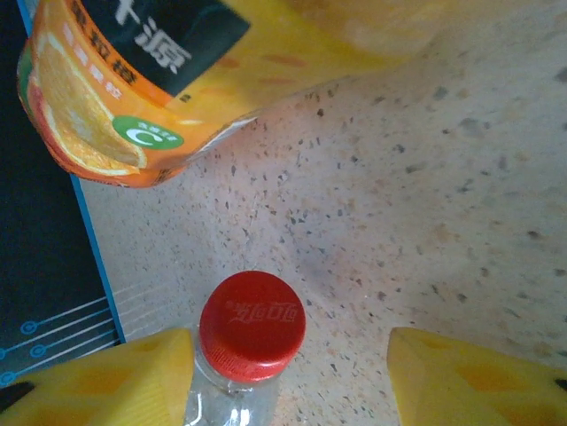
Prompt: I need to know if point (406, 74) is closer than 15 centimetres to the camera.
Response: Yep.

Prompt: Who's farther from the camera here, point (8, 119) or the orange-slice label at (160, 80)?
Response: Point (8, 119).

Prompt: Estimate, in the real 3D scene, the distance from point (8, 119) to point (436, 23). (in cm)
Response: 49.8 centimetres.

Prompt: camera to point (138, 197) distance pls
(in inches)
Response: 9.6 inches.

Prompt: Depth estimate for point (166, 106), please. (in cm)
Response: 7.0 centimetres.

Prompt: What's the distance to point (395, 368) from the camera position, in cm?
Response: 8.8 centimetres.

